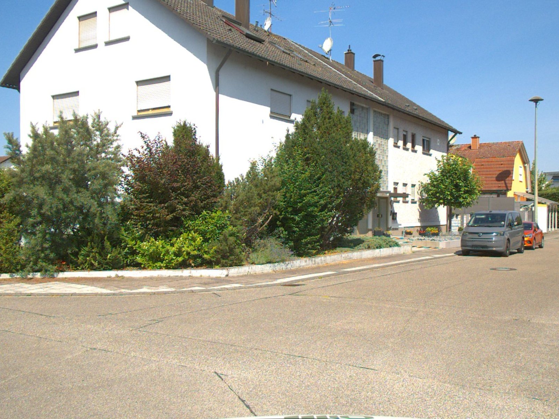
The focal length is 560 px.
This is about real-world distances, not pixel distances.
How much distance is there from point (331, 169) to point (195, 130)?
203 inches

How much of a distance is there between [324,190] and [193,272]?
568cm

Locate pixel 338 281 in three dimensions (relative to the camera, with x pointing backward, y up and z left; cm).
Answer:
(-1353, -166, -141)

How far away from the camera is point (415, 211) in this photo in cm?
3231

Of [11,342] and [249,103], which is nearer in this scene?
[11,342]

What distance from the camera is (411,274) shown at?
50.6ft

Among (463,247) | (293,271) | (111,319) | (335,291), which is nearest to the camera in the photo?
(111,319)

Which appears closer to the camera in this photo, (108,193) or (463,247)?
(108,193)

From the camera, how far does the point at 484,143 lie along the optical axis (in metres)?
56.7

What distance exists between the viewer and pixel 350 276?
1478 centimetres

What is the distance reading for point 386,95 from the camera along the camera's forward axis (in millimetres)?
31977

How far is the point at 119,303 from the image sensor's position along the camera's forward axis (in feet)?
33.1

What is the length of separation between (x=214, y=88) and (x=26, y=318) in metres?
10.8

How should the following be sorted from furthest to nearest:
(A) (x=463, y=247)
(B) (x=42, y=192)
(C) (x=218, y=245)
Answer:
(A) (x=463, y=247) > (C) (x=218, y=245) > (B) (x=42, y=192)

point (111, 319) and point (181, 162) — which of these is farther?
point (181, 162)

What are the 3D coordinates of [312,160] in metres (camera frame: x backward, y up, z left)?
(-18.40, 1.54, -1.07)

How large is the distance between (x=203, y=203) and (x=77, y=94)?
30.4 feet

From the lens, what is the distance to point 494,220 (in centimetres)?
2710

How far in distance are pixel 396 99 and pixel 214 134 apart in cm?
1821

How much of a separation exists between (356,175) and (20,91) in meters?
14.9

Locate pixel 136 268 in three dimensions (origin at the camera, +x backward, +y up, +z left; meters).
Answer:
(-14.37, -1.42, 3.60)

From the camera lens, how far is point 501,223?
2399 centimetres

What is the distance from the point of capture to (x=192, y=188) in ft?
46.9
